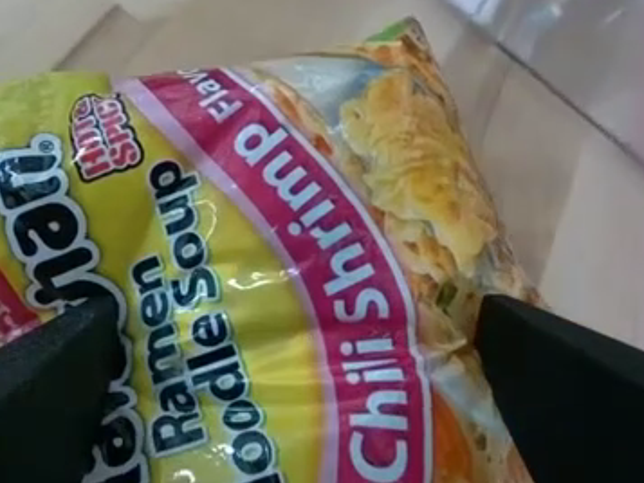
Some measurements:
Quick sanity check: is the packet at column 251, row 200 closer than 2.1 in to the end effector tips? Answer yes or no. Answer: yes
